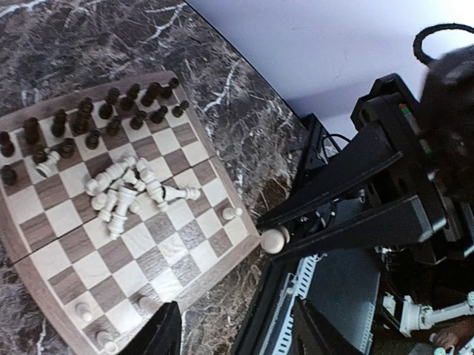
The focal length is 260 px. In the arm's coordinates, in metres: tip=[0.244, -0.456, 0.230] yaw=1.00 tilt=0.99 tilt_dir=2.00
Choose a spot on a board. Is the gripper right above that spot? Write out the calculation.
Board: pixel (172, 254)
Going straight down, the gripper lands at: (119, 282)
Error right in the image ≈ 0.061 m
Error up in the image ≈ 0.035 m
Image right, in the arm's axes = (cos(yaw), sin(yaw)) = (cos(1.00), sin(1.00)) = (0.540, 0.841)
Image up, in the arm's axes = (-sin(yaw), cos(yaw)) = (-0.841, 0.540)
Move = error right * image right + error up * image up = 0.061 * (0.540, 0.841) + 0.035 * (-0.841, 0.540) = (0.004, 0.070) m
Target = tip + move = (0.244, -0.456) + (0.004, 0.070) = (0.248, -0.386) m
Length of the move = sqrt(0.004^2 + 0.070^2) = 0.070 m
Lined up (within 0.02 m)? 0.070 >= 0.02, so no
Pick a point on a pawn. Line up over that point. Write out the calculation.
Pawn: pixel (178, 110)
Going straight down, the gripper lands at: (119, 282)
Error right in the image ≈ 0.048 m
Error up in the image ≈ 0.215 m
Image right, in the arm's axes = (cos(yaw), sin(yaw)) = (cos(1.00), sin(1.00)) = (0.540, 0.841)
Image up, in the arm's axes = (-sin(yaw), cos(yaw)) = (-0.841, 0.540)
Move = error right * image right + error up * image up = 0.048 * (0.540, 0.841) + 0.215 * (-0.841, 0.540) = (-0.155, 0.156) m
Target = tip + move = (0.244, -0.456) + (-0.155, 0.156) = (0.089, -0.300) m
Length of the move = sqrt((-0.155)^2 + 0.156^2) = 0.220 m
Already lined up (within 0.02 m)? 0.220 >= 0.02, so no
